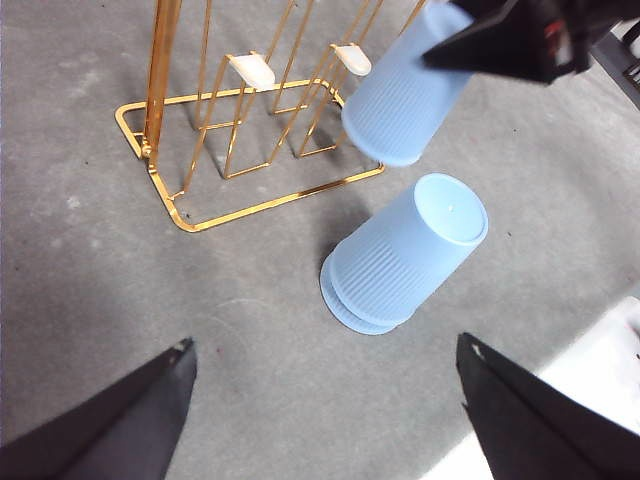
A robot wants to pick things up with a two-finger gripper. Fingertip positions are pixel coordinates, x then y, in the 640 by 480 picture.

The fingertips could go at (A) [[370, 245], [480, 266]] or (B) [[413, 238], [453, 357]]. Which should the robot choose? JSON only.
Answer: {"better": "A", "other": "finger_hits_object"}

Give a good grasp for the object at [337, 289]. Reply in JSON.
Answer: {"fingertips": [[379, 193], [461, 284]]}

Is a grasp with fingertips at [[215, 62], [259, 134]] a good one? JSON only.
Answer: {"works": true}

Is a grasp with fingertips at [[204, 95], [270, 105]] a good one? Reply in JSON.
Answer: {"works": true}

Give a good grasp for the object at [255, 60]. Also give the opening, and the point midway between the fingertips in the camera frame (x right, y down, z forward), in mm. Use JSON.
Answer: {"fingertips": [[202, 61], [272, 134]], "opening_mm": 65, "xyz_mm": [-56, -89, 282]}

